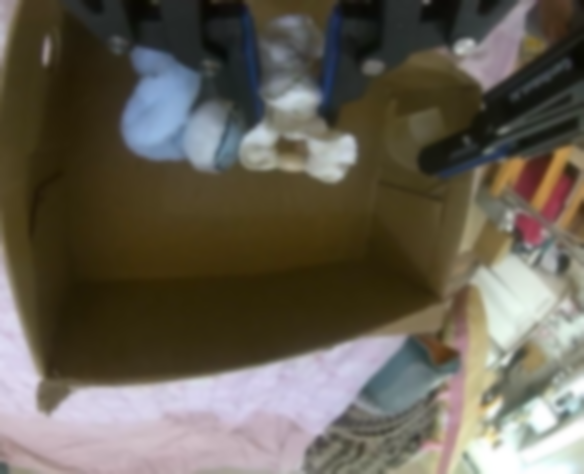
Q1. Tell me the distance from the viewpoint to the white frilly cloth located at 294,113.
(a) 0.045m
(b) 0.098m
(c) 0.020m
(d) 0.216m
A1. b

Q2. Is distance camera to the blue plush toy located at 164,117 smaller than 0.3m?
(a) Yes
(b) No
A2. a

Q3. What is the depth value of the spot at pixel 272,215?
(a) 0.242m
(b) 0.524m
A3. a

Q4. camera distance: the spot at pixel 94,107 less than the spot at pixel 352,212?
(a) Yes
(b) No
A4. a

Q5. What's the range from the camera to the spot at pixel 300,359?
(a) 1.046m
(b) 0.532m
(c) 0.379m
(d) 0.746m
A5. b

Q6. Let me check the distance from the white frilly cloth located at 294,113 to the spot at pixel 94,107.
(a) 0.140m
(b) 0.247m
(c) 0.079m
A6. a

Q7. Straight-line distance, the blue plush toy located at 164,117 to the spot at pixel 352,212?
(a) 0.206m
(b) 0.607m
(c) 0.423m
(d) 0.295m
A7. a

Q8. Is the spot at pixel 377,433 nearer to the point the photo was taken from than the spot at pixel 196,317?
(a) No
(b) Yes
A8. a

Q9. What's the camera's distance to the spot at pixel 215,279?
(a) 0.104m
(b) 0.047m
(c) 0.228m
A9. c

